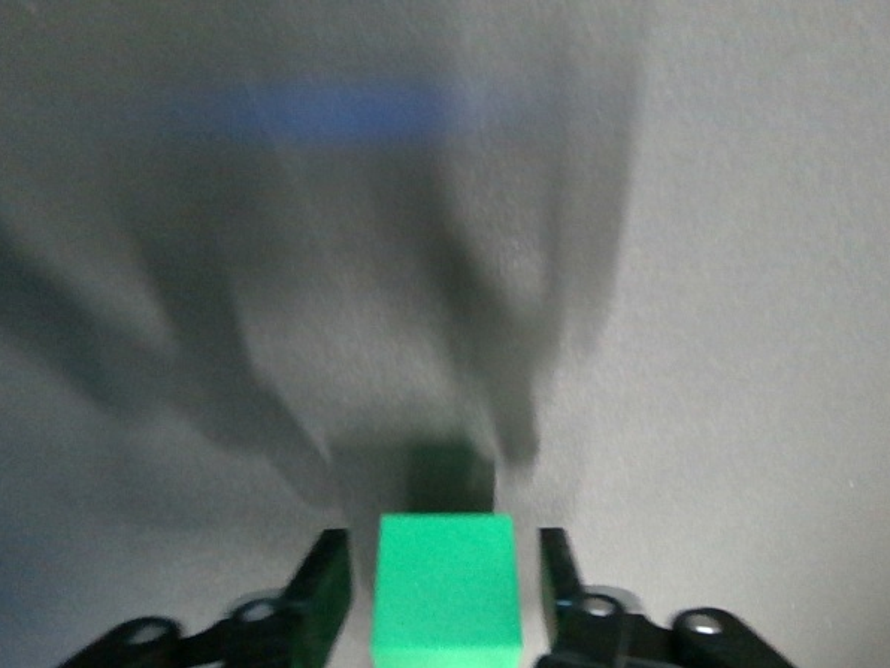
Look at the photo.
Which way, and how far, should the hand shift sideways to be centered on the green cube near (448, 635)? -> Roughly 0.4 cm right for the green cube near (448, 635).
